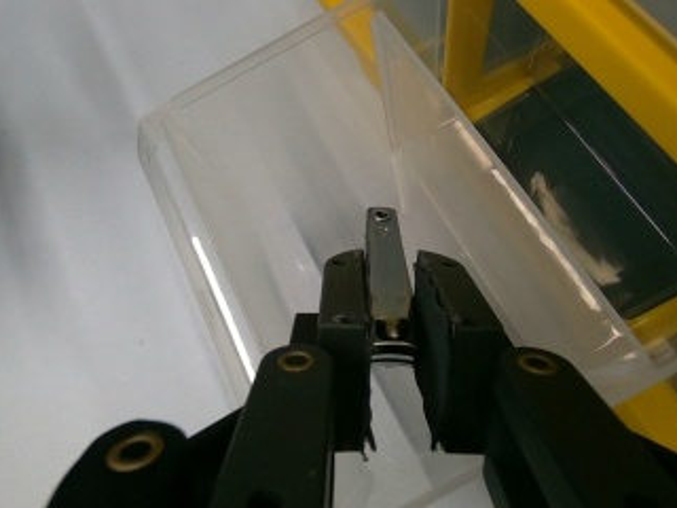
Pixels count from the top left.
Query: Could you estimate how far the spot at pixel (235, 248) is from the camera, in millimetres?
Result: about 223 millimetres
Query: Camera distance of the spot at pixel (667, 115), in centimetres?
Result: about 9.1 centimetres
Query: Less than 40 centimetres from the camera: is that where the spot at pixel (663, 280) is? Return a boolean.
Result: true
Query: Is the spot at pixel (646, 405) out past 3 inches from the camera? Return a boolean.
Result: true
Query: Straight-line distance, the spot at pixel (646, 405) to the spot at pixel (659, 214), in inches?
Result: about 3.0 inches
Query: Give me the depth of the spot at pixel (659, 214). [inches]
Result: about 7.2 inches
